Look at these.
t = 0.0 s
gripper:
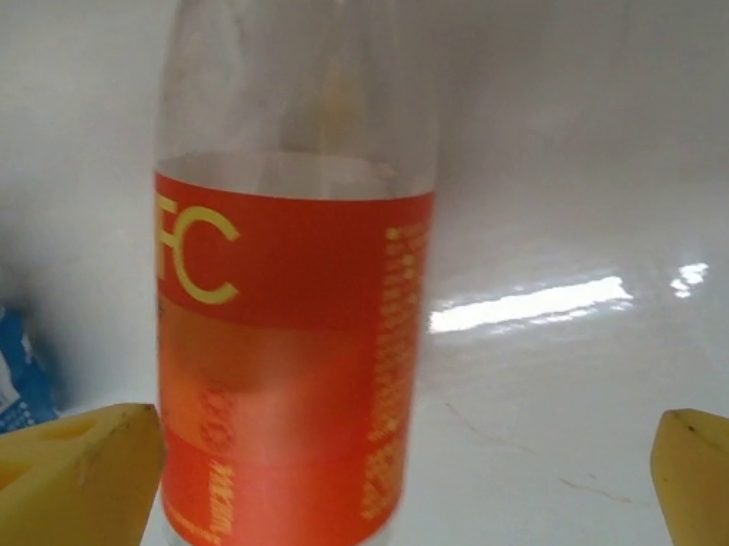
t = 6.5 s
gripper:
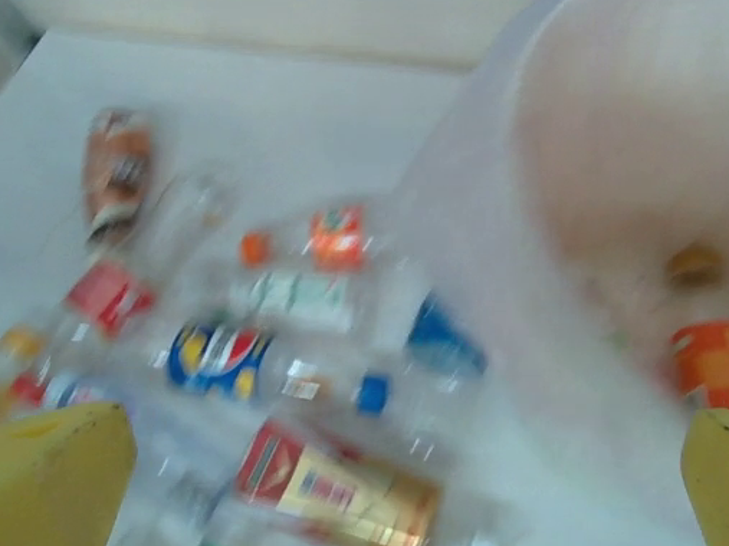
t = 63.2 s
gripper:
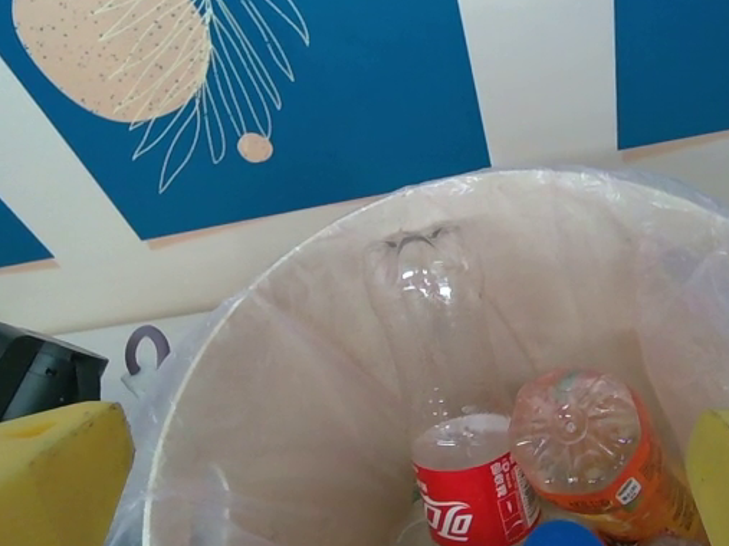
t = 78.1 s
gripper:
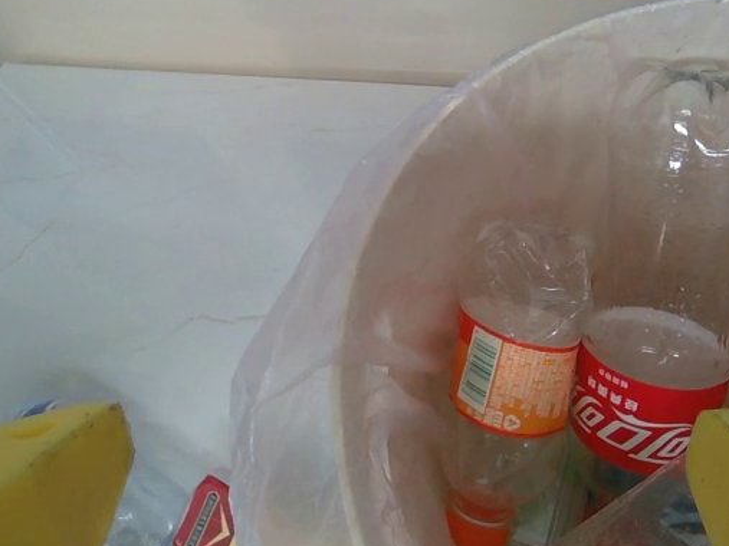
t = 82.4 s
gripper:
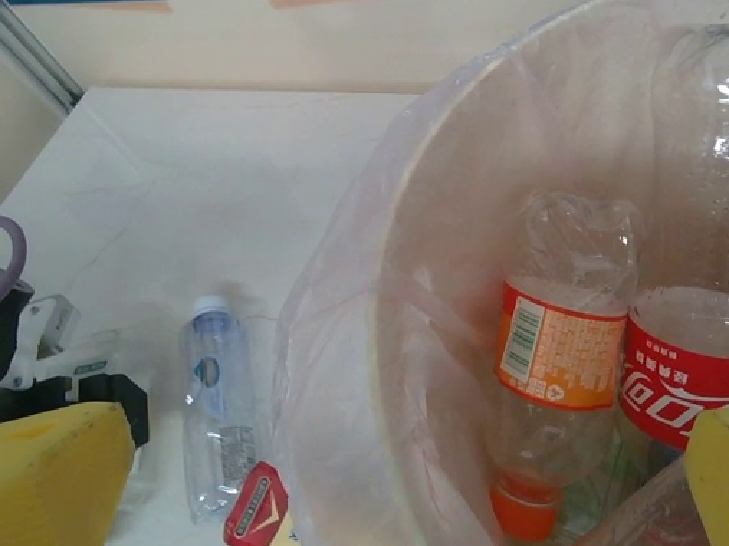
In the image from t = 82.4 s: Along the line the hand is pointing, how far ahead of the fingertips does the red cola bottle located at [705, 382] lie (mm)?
around 97 millimetres
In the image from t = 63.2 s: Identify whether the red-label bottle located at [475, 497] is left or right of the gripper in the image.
right
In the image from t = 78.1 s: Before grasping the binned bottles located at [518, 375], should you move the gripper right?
yep
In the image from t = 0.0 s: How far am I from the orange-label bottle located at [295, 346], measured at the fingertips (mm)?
around 24 millimetres
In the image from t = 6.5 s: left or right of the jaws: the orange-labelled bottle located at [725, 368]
right
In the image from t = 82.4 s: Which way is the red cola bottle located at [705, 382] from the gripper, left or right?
right
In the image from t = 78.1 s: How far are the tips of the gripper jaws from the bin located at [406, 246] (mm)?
around 106 millimetres
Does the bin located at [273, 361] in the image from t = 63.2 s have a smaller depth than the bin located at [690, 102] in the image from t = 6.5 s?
yep
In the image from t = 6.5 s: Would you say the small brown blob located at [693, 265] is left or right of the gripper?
right
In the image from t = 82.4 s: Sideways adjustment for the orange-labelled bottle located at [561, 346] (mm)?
right 62 millimetres
